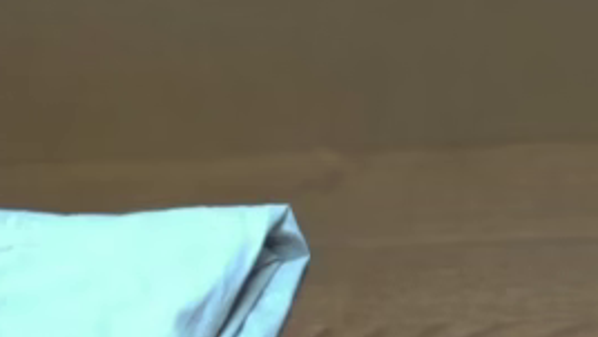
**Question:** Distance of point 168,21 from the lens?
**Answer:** around 59.7 centimeters

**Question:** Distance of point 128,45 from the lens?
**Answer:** around 61.2 centimeters

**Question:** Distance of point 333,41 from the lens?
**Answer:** around 58.6 centimeters

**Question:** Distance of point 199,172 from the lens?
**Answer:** around 61.7 centimeters

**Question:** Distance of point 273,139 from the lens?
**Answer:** around 63.3 centimeters

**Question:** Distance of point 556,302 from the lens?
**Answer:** around 39.7 centimeters

